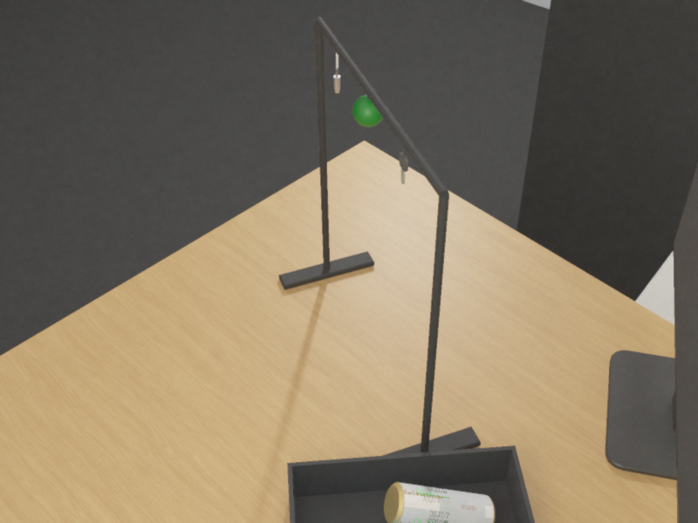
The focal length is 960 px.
<question>Can you tell how far the can located at column 435, row 506 is from the camera? A rough figure will do. Tell me briefly.</question>
<answer>Somewhere near 1.2 meters.</answer>
<question>Is the ball located at column 366, row 112 or is the point at column 317, row 260 the farther one from the camera? Answer in a sentence.</question>
<answer>The point at column 317, row 260 is more distant.</answer>
<question>Quick one: the point at column 317, row 465 or the point at column 436, row 180, which is farther out from the camera? Tell me briefly.</question>
<answer>The point at column 317, row 465, by depth.</answer>
